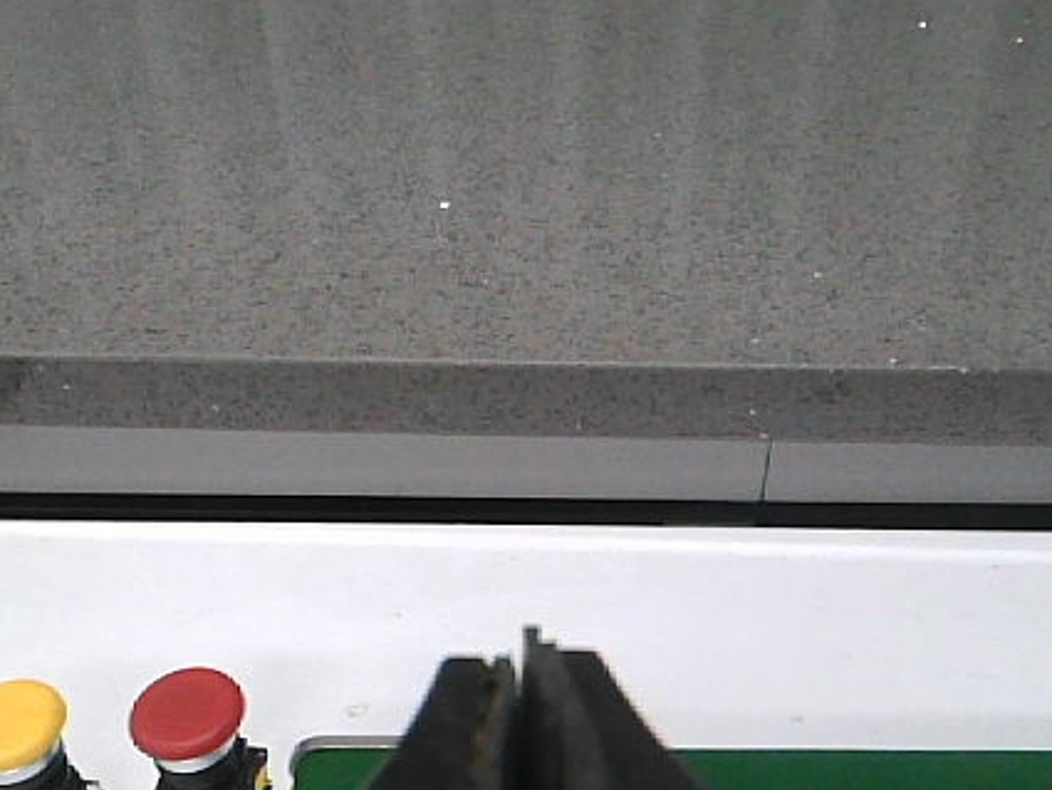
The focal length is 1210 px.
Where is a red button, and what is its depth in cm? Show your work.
Position in the image: (189, 711)
Edges: (132, 714), (243, 714)
Apparent span = 243 - 132 = 111 px
Real span ≈ 3.8 cm
Depth = focal length · real span / apparent span = 1210 · 3.8 / 111 = 41.4 cm
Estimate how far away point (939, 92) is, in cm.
76.1
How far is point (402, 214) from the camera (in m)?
0.648
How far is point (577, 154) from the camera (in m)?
0.701
